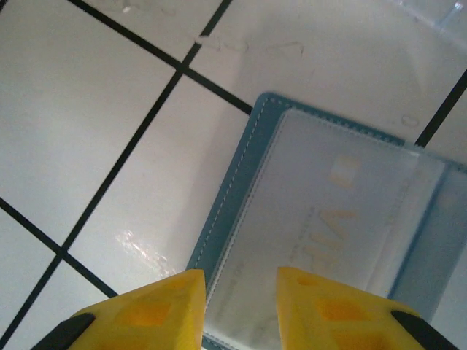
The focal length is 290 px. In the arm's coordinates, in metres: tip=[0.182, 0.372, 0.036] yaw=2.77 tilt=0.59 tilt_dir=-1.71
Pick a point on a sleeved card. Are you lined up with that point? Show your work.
Sleeved card: pixel (328, 219)
Spot straight below the gripper: (245, 273)
Offset right in the image ≈ 0.031 m
Offset up in the image ≈ 0.021 m
Image right, in the arm's axes = (cos(yaw), sin(yaw)) = (cos(2.77), sin(2.77)) = (-0.932, 0.363)
Image up, in the arm's axes = (-sin(yaw), cos(yaw)) = (-0.363, -0.932)
Move = offset right × image right + offset up × image up = 0.031 × (-0.932, 0.363) + 0.021 × (-0.363, -0.932) = (-0.037, -0.008) m
New position = tip + move = (0.182, 0.372) + (-0.037, -0.008) = (0.145, 0.364) m
Length of the move = √((-0.037)² + (-0.008)²) = 0.038 m
Lined up (within 0.02 m)? 0.038 ≥ 0.02, so no
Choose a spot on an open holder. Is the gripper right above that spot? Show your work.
Open holder: pixel (232, 183)
Spot straight below the gripper: (245, 273)
Offset right in the image ≈ -0.005 m
Offset up in the image ≈ 0.035 m
Image right, in the arm's axes = (cos(yaw), sin(yaw)) = (cos(2.77), sin(2.77)) = (-0.932, 0.363)
Image up, in the arm's axes = (-sin(yaw), cos(yaw)) = (-0.363, -0.932)
Move = offset right × image right + offset up × image up = -0.005 × (-0.932, 0.363) + 0.035 × (-0.363, -0.932) = (-0.008, -0.034) m
New position = tip + move = (0.182, 0.372) + (-0.008, -0.034) = (0.174, 0.338) m
Length of the move = √((-0.008)² + (-0.034)²) = 0.035 m
Lined up (within 0.02 m)? 0.035 ≥ 0.02, so no
